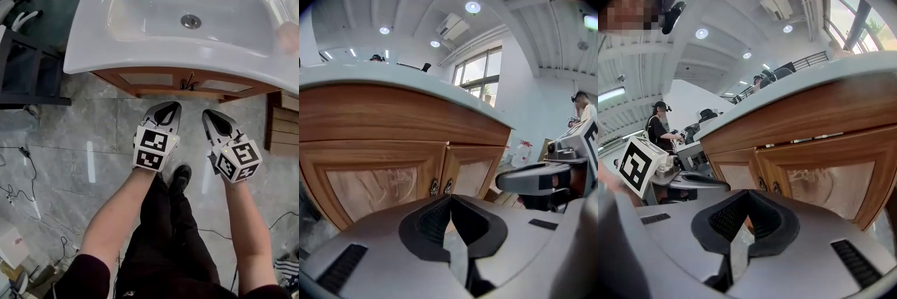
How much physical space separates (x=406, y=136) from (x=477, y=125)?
0.519 ft

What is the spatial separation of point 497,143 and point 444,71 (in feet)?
23.496

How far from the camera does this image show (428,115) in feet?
0.436

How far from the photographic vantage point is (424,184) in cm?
17.4

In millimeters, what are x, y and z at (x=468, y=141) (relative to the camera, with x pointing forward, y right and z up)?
(202, 47, 18)

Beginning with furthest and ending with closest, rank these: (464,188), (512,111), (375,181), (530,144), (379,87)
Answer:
(512,111), (530,144), (464,188), (375,181), (379,87)

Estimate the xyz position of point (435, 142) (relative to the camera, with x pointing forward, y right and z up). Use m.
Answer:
(0.156, -0.022, 0.013)

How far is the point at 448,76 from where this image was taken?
464.2 centimetres

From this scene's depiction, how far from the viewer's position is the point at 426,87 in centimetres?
10.1

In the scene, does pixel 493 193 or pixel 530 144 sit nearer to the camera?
pixel 493 193

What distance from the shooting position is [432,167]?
0.552 feet

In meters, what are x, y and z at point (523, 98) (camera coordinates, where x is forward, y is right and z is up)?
(1.791, 2.093, 1.410)

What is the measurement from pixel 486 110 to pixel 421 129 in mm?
142

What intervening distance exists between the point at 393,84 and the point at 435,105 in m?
0.067

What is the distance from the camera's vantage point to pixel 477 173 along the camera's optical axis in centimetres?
29.1

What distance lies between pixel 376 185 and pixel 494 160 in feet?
1.196

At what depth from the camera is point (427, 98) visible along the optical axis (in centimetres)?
12.1

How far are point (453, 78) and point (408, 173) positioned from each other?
6318 millimetres

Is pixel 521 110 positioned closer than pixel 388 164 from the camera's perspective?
No

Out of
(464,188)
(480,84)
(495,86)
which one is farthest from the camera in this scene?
(480,84)

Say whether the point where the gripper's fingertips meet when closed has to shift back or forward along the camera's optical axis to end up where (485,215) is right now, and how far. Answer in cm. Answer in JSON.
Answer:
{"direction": "back", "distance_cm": 5.1}

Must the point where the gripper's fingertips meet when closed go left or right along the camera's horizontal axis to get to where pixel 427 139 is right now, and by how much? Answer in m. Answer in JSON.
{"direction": "left", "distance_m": 0.044}

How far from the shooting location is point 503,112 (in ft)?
7.693

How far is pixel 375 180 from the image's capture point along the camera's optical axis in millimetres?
119

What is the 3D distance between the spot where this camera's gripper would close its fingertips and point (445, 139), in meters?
0.093

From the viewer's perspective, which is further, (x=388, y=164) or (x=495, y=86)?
(x=495, y=86)

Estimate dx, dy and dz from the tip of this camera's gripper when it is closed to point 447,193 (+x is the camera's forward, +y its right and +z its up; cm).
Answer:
(10.7, -1.1, -6.0)
